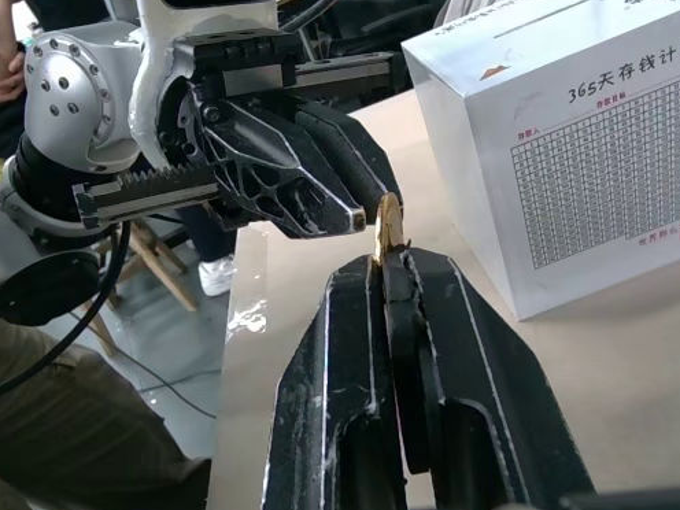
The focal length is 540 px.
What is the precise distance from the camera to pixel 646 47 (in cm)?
24.4

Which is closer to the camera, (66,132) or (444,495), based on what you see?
(444,495)

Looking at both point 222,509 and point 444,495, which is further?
point 222,509

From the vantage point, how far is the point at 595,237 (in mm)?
289

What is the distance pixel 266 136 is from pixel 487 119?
0.497ft

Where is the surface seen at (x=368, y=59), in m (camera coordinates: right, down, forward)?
(0.010, -0.072, 0.197)

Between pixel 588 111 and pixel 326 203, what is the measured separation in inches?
7.63

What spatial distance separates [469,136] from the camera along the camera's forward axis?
261 millimetres

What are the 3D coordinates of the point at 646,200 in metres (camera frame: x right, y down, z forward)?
(0.160, -0.028, 0.283)

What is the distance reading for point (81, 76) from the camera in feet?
0.79

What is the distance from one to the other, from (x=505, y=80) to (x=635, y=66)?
6.1cm

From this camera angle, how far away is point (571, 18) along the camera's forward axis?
278 millimetres

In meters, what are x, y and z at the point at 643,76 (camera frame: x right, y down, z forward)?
(0.141, -0.083, 0.249)

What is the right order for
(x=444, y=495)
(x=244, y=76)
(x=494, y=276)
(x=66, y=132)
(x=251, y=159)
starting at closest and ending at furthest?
(x=444, y=495)
(x=251, y=159)
(x=244, y=76)
(x=66, y=132)
(x=494, y=276)

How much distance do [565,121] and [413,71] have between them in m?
0.12

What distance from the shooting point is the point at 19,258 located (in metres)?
0.32

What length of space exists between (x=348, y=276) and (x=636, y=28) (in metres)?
0.23

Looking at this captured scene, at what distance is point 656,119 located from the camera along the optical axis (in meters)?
0.26

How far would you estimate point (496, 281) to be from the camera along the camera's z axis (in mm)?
331

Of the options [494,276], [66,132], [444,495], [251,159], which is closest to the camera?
[444,495]

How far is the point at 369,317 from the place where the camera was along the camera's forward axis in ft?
0.24

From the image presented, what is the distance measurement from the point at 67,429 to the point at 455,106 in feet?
1.83

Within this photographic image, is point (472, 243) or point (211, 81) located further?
point (472, 243)
